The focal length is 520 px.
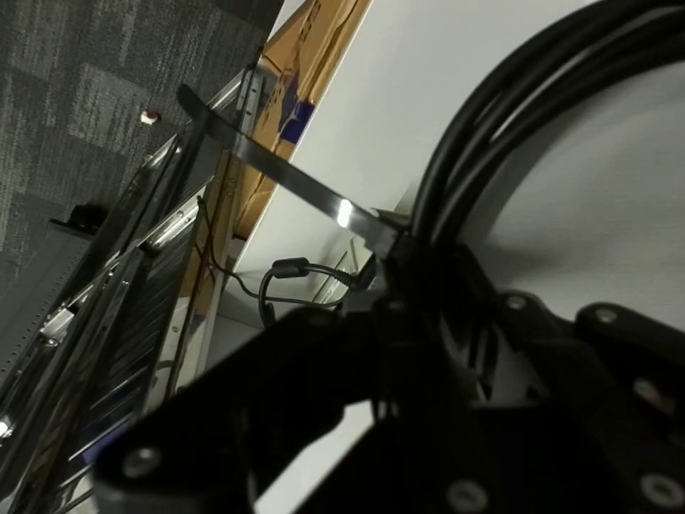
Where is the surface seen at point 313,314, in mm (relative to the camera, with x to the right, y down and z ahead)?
(-7, 13, 119)

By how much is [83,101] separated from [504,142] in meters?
1.631

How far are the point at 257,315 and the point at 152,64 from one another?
3.872ft

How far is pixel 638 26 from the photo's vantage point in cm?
13.8

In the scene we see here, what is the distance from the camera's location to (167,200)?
3.014 feet

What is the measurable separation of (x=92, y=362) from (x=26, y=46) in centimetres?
124.8

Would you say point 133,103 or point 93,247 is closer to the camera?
point 93,247

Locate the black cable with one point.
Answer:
(487, 113)

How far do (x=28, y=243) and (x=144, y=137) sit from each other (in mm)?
574

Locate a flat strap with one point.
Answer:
[283,175]

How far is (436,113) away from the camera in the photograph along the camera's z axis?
0.474m

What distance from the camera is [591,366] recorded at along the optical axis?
9.7cm

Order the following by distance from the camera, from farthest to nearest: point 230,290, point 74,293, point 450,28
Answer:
point 74,293 → point 230,290 → point 450,28

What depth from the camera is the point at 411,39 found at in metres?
0.439

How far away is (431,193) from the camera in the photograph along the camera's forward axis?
0.159m

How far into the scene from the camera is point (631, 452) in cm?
7.3

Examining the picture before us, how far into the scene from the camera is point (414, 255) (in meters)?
0.163

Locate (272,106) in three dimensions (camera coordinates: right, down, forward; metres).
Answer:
(-0.107, -0.229, 0.799)

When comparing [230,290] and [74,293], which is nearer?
[230,290]
